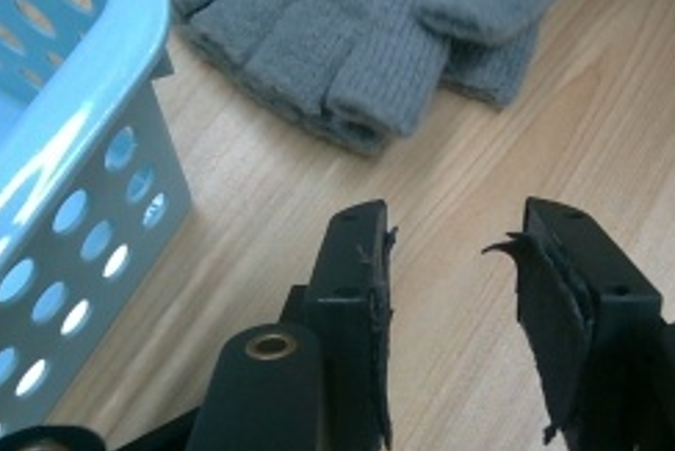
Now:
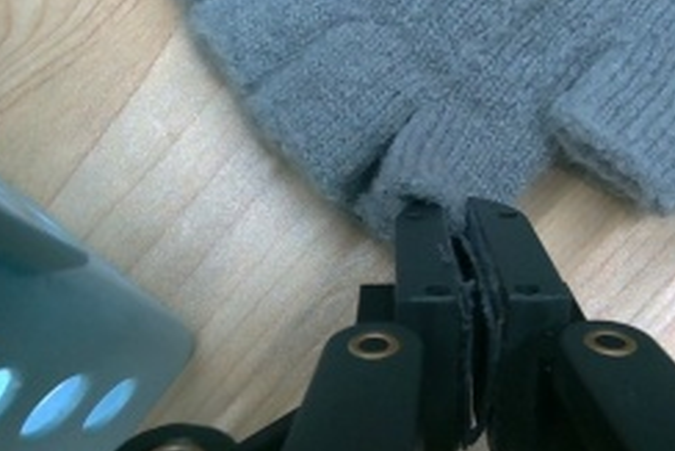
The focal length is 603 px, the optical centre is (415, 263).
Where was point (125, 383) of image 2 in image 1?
[166, 204]
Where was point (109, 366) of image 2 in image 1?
[163, 180]
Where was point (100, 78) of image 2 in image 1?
hidden
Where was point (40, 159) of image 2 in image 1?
hidden
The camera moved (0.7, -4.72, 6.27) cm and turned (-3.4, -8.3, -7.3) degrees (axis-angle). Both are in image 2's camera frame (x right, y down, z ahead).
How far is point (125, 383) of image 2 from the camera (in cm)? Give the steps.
In image 1: (166, 204)
Lens distortion: small
With the camera's turn undone = (166, 204) rotated by (3.4, 8.3, 7.3) degrees = (272, 147)
Disparity in y = 147 - 383 = -236 px
Pixels from centre = 147 - 263 = -116 px
Depth = (focal length × move down - pixels from centre × move ahead) / disparity = (603 × (-4.72) - (-116) × 6.27) / (-236) = (-2846.16 - (-727.32)) / (-236) = -2118.84 / (-236) = 9.0 cm
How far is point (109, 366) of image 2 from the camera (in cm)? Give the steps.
In image 1: (163, 180)
Lens distortion: small
With the camera's turn undone = (163, 180) rotated by (3.4, 8.3, 7.3) degrees = (272, 123)
Disparity in y = 123 - 366 = -243 px
Pixels from centre = 123 - 263 = -140 px
Depth = (focal length × move down - pixels from centre × move ahead) / disparity = (603 × (-4.72) - (-140) × 6.27) / (-243) = (-2846.16 - (-877.8)) / (-243) = -1968.36 / (-243) = 8.1 cm
